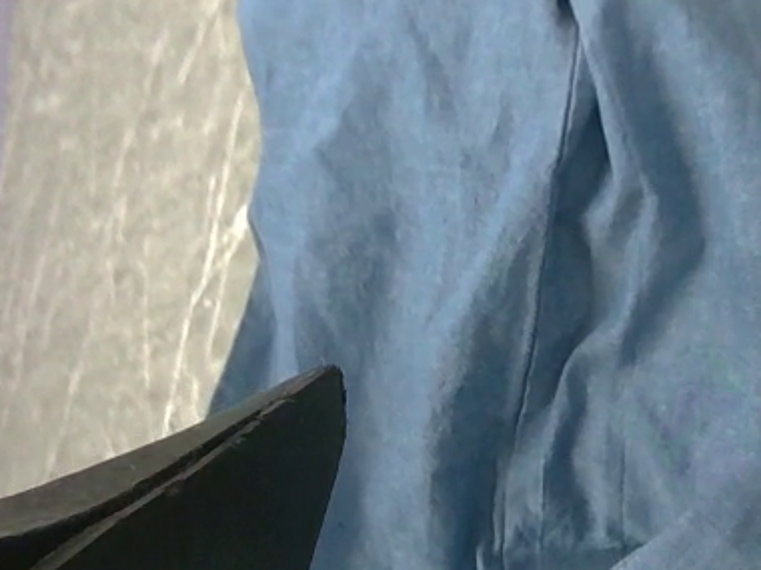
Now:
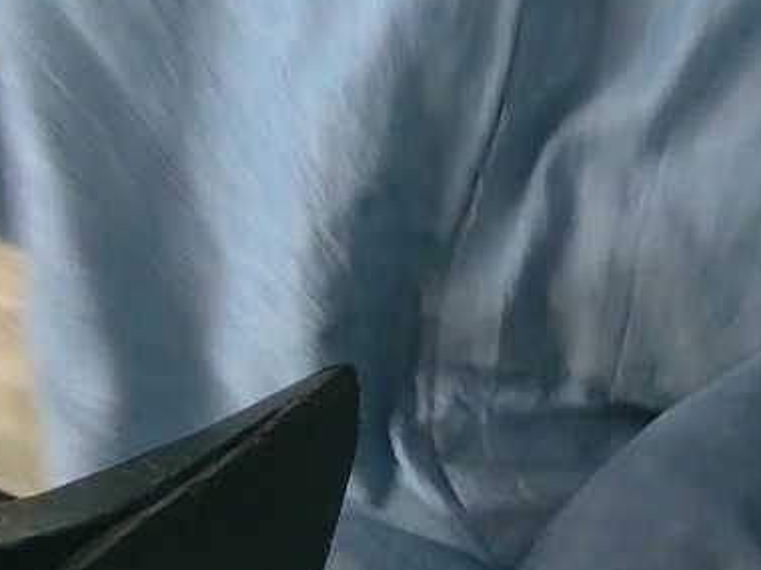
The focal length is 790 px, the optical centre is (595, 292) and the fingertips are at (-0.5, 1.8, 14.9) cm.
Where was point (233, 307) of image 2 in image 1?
[382, 467]
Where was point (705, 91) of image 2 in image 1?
[650, 325]
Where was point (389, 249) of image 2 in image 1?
[476, 425]
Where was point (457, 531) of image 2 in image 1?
out of view
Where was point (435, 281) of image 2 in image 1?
[504, 450]
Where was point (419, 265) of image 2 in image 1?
[494, 438]
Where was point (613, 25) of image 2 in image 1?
[597, 295]
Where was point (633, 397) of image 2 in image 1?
[638, 532]
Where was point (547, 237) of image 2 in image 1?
[570, 420]
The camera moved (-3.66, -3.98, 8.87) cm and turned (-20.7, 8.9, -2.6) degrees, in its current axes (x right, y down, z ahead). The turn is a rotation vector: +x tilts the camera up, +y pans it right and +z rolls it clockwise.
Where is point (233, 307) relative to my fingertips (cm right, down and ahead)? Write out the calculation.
Match in image 1: (382, 467)
Lens distortion: small
Without the rotation = (382, 467) rotated by (20.7, -8.9, 2.6) degrees = (244, 166)
Parallax in y = 166 - 307 = -141 px
Pixels from centre = 166 - 292 = -126 px
Depth = (focal length × move down - pixels from centre × move ahead) / parallax = (790 × (-3.98) - (-126) × 8.87) / (-141) = (-3144.2 - (-1117.62)) / (-141) = -2026.58 / (-141) = 14.4 cm
Right of the camera = (x - centre x) × depth / focal length = (233 - 595) × 14.4 / 790 = -6.6 cm
Down from the camera = (y - centre y) × depth / focal length = (307 - 292) × 14.4 / 790 = 0.3 cm
Offset = (right, down, depth) - fingertips = (-6.6, 0.3, 14.4) - (-0.5, 1.8, 14.9) = (-6.1, -1.5, -0.5) cm
If I closed now, would that point be between the fingertips? no
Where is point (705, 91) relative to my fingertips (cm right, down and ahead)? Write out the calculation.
Match in image 1: (650, 325)
Lens distortion: small
Without the rotation = (650, 325) rotated by (20.7, -8.9, 2.6) degrees = (531, 30)
Parallax in x = 531 - 705 = -174 px
Pixels from centre = 531 - 595 = -64 px
Depth = (focal length × move right - pixels from centre × move ahead) / parallax = (790 × (-3.66) - (-64) × 8.87) / (-174) = (-2891.4 - (-567.68)) / (-174) = -2323.72 / (-174) = 13.4 cm
Right of the camera = (x - centre x) × depth / focal length = (705 - 595) × 13.4 / 790 = 1.9 cm
Down from the camera = (y - centre y) × depth / focal length = (91 - 292) × 13.4 / 790 = -3.4 cm
Offset = (right, down, depth) - fingertips = (1.9, -3.4, 13.4) - (-0.5, 1.8, 14.9) = (2.4, -5.2, -1.5) cm
If I closed now, would that point be between the fingertips? no
